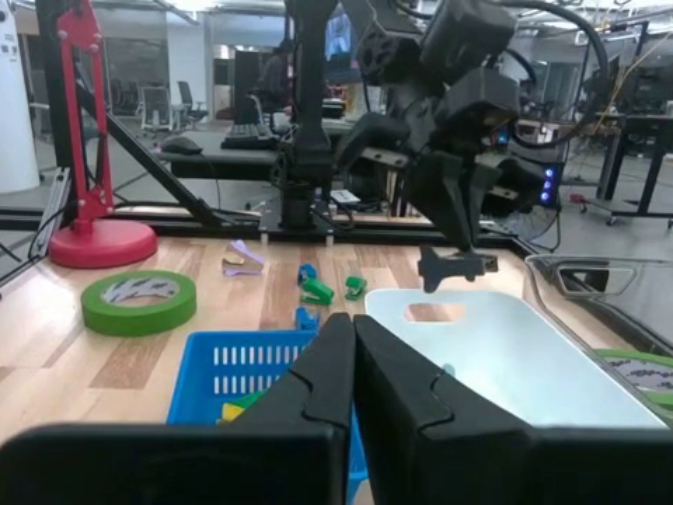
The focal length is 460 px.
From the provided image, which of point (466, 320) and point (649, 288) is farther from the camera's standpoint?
point (649, 288)

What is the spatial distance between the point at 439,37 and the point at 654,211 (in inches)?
182.70

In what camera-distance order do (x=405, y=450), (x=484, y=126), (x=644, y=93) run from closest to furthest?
(x=405, y=450), (x=484, y=126), (x=644, y=93)

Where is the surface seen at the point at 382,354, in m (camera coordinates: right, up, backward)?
(0.008, -0.018, -0.082)

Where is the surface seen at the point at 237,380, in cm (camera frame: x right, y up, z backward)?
(-8.0, -10.3, -36.2)

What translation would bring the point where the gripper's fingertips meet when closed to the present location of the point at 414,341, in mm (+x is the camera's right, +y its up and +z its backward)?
(65, -61, -305)

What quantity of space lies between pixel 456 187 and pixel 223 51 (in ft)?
12.927

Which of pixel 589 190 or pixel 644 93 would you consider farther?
pixel 589 190

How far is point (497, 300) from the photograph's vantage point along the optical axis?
1.350 ft

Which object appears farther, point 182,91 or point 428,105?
point 182,91

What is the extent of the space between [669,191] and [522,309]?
543.2cm

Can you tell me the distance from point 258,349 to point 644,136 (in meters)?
4.417

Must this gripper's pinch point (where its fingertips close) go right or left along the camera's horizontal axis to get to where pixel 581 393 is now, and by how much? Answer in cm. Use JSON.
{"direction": "right", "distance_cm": 16.1}

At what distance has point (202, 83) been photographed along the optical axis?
152.33 inches

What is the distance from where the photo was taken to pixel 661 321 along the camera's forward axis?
1.618 ft

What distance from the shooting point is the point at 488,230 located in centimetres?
82.6

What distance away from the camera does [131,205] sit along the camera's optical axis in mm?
802

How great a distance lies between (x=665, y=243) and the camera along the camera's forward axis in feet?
11.421

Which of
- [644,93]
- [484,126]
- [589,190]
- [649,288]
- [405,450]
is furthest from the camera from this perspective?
[589,190]

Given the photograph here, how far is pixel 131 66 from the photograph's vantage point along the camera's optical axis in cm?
375.9

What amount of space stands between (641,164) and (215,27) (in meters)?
4.172

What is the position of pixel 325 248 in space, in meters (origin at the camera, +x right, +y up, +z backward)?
(-0.018, 0.005, -0.721)

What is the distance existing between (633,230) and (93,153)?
4.151 metres

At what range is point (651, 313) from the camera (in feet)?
1.617

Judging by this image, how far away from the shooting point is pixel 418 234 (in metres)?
0.782

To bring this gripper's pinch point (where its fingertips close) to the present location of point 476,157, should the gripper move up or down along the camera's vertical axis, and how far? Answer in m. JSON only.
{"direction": "up", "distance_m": 0.101}

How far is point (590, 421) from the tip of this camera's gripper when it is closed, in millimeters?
269
